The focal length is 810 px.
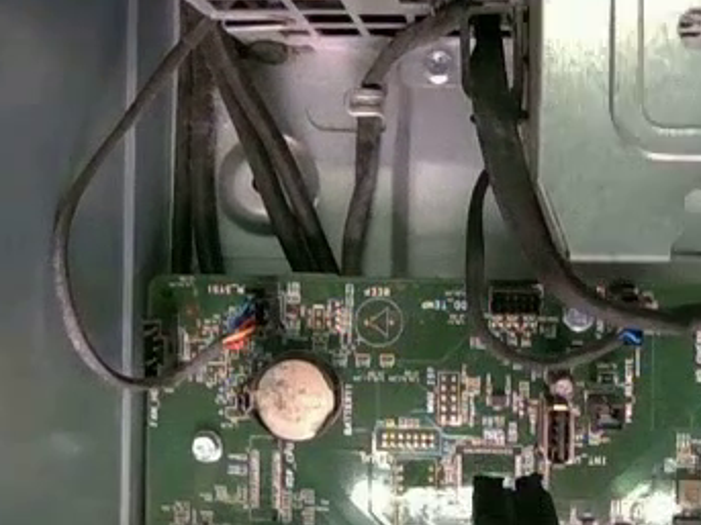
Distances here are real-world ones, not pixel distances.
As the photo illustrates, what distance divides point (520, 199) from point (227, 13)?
0.096m

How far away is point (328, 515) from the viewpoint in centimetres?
21.6

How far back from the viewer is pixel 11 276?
0.165 m

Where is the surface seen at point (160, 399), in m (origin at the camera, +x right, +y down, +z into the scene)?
(-0.049, 0.036, 0.222)

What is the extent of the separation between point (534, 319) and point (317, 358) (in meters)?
0.056

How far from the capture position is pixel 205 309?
0.218 m

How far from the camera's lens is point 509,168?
5.15 inches

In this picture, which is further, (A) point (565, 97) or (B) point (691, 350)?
(B) point (691, 350)

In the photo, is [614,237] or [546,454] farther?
[546,454]

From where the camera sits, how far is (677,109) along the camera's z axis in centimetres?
11.8

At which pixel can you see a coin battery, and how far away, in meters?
(295, 397), 0.209 meters

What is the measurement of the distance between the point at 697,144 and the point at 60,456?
147 millimetres

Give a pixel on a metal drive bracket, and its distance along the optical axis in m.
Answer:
(691,19), 0.117 m

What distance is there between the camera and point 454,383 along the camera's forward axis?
0.686 ft

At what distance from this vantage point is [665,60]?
0.118m

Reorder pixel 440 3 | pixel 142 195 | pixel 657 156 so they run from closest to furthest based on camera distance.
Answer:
1. pixel 657 156
2. pixel 440 3
3. pixel 142 195

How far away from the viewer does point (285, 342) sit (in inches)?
8.48

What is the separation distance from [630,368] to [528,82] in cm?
9.9

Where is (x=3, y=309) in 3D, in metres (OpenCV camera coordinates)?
(-0.065, 0.009, 0.163)
